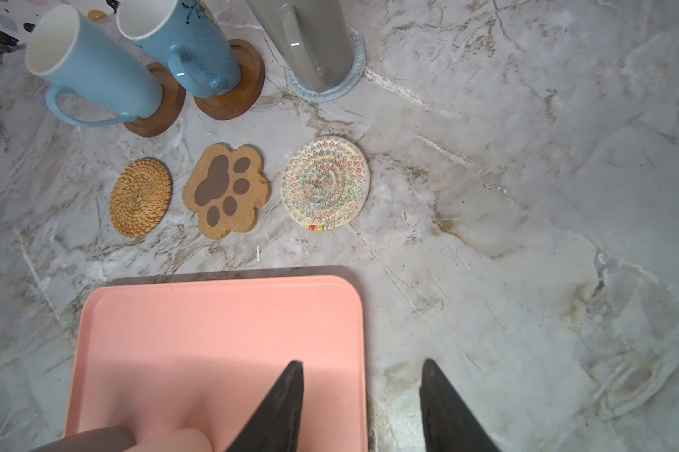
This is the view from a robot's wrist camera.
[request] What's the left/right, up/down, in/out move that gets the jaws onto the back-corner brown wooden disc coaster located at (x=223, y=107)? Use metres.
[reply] 0.188 left / 0.068 up / 0.310 forward
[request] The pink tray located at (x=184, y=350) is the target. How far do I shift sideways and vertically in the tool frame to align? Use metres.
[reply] 0.210 left / 0.170 down
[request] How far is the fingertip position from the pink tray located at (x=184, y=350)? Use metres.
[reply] 0.308
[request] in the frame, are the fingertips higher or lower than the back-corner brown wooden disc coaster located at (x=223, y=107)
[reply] lower
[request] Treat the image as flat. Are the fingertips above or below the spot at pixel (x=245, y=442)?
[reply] above
